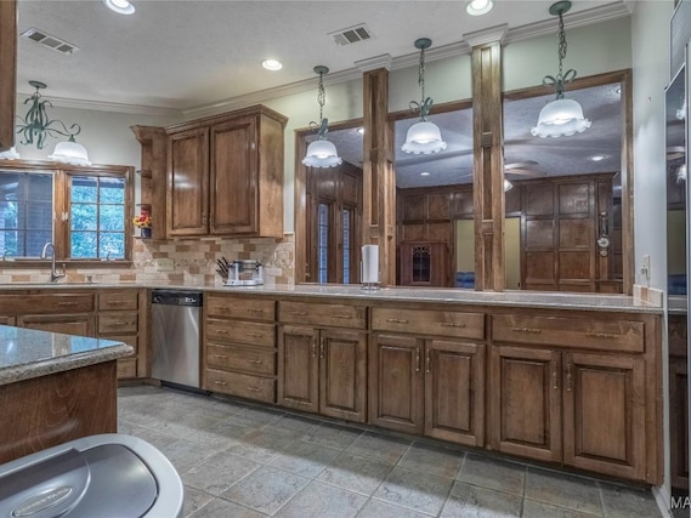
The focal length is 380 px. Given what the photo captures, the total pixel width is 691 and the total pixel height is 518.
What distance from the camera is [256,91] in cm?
370

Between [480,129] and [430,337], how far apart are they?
1552 mm

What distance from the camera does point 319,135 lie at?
3.27m

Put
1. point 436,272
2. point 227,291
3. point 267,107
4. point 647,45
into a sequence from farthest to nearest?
point 436,272 > point 267,107 > point 227,291 > point 647,45

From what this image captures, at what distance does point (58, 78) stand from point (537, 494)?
4806 mm

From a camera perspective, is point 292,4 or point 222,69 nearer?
point 292,4

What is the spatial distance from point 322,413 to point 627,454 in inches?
67.4

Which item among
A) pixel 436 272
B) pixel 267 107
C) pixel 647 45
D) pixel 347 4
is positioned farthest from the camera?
pixel 436 272

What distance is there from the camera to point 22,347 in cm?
92

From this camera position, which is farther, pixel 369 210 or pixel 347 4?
pixel 369 210

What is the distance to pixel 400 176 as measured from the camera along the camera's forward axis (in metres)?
6.24

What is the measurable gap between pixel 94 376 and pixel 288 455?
156cm

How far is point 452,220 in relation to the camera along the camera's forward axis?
676 cm

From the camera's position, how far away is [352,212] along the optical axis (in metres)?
5.79

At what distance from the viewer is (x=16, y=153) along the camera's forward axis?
3.58 metres

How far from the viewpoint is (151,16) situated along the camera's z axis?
2609 millimetres

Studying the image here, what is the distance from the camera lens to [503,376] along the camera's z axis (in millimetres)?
2023

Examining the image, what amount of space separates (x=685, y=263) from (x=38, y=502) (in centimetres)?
173

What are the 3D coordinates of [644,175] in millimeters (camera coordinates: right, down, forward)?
(1635, -458, 2002)

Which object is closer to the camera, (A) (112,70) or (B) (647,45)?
(B) (647,45)

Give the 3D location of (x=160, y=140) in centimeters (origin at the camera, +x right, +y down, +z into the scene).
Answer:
(-188, -122, 395)

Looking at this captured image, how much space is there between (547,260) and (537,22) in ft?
14.3

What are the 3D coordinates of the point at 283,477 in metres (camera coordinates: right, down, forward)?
(-0.32, 1.13, 1.97)
